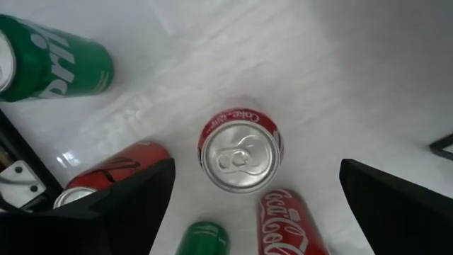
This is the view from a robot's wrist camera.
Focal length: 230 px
Prompt: Were this image turned on its side clockwise, would the silver Diet Coke can at pixel (239, 142) be shown below or above the red cola can at pixel (131, 161)?
(A) below
(B) above
Response: A

Prompt: If the wrist camera were aimed at the silver Diet Coke can at pixel (239, 142), which way should it pan to aim at the red cola can at pixel (131, 161), left or right?
(A) right
(B) left
Response: B

